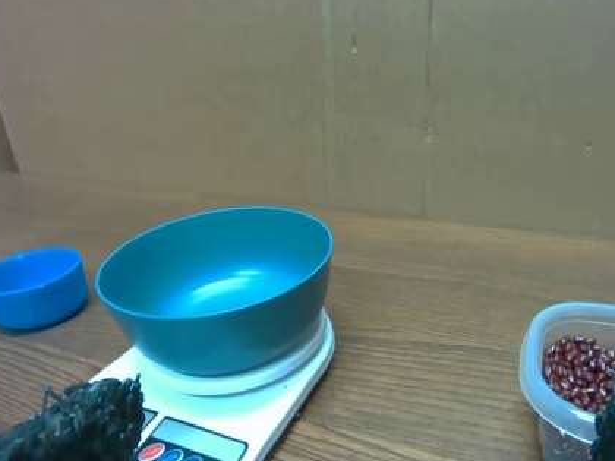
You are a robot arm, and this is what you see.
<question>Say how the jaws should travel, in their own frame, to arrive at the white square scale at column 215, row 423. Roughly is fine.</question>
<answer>Left: 4 inches, then down: 7 inches, then forward: 6 inches</answer>
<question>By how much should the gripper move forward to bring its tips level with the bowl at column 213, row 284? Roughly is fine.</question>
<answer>11 inches</answer>
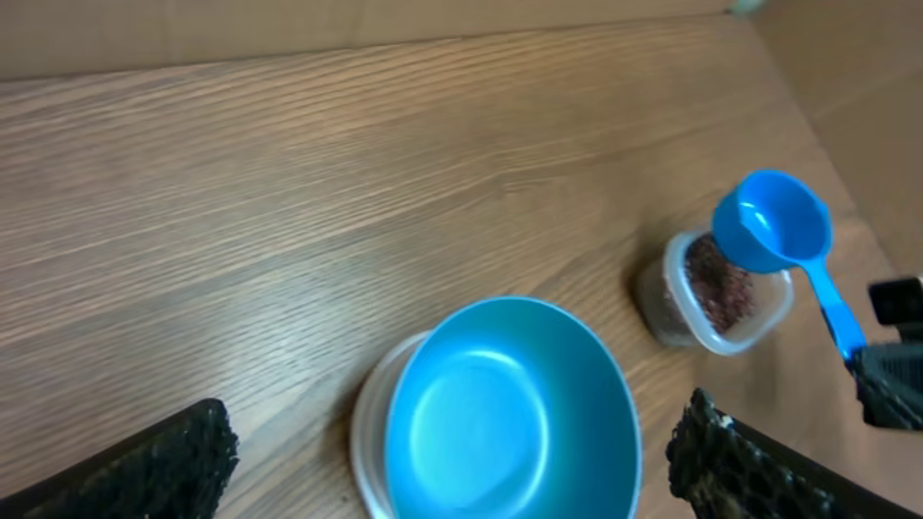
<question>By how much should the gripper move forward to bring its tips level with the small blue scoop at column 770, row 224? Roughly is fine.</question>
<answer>13 inches</answer>
